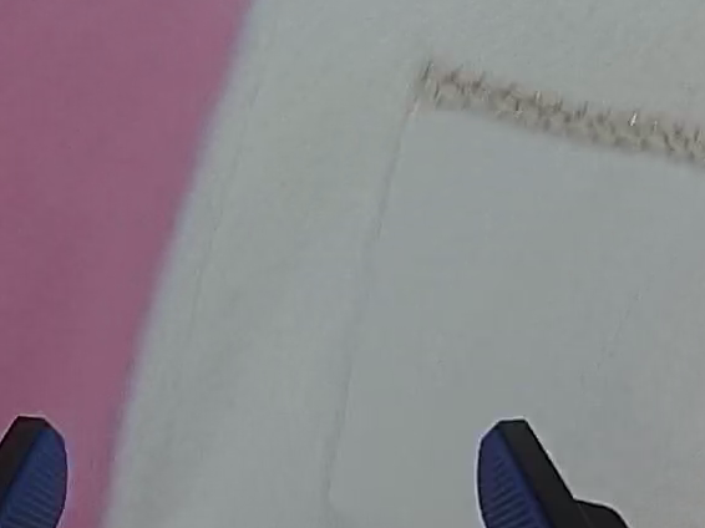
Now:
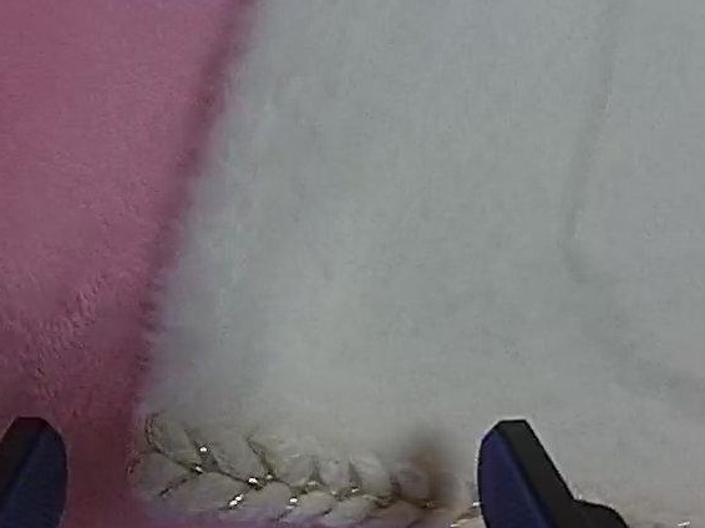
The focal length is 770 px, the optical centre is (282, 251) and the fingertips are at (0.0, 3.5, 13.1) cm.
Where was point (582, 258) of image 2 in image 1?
[336, 507]
